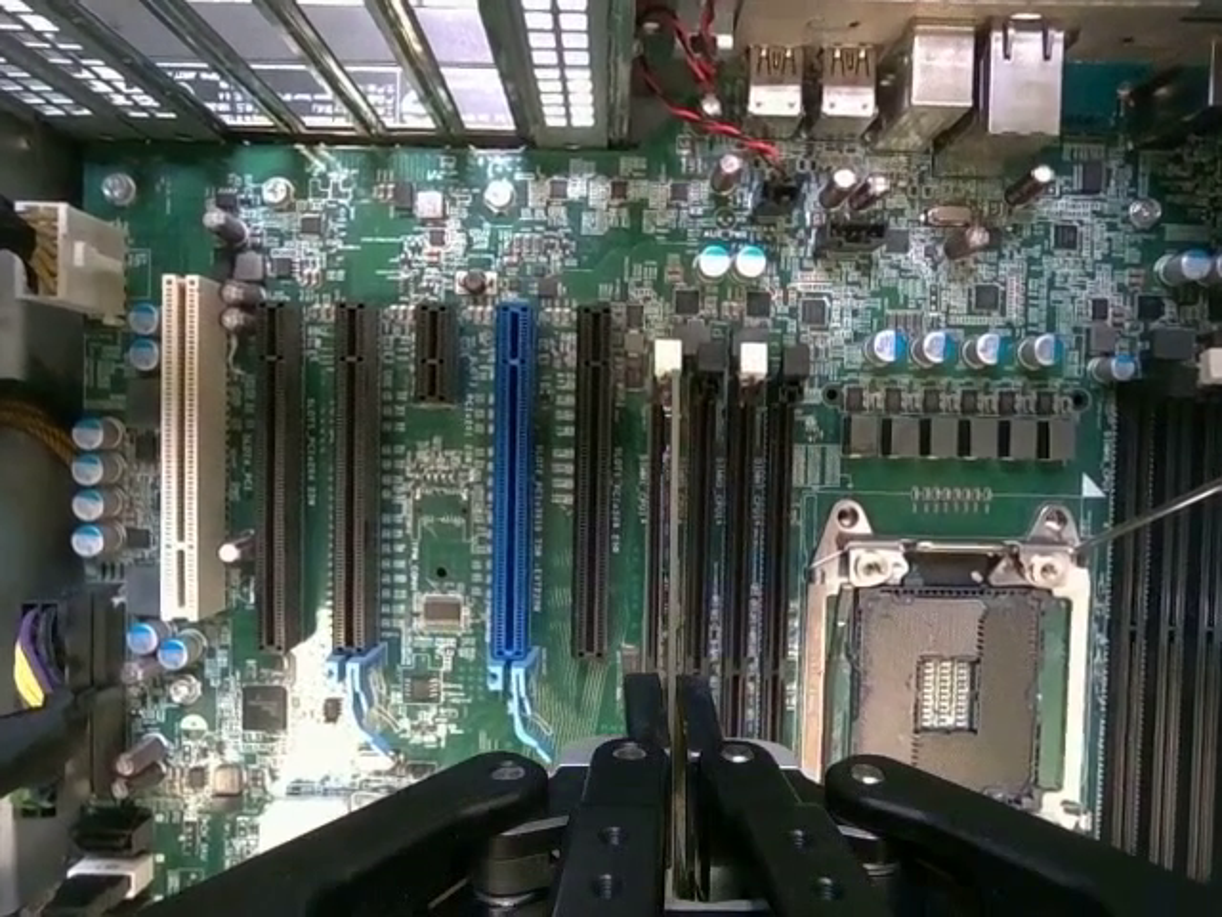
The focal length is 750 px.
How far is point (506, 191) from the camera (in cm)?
19.7
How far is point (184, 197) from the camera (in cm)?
19.7
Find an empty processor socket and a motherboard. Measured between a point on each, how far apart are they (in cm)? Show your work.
Empty processor socket: pixel (946, 671), depth ≈ 20.0 cm
Motherboard: pixel (440, 268), depth ≈ 19.8 cm
Offset across the image ≈ 17.2 cm
Depth offset = 20.0 - 19.8 = 0.2 cm
Total distance = sqrt(offset across the image^2 + depth offset^2) = sqrt(17.2^2 + 0.2^2) = 17.2 cm
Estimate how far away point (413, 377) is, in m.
0.199
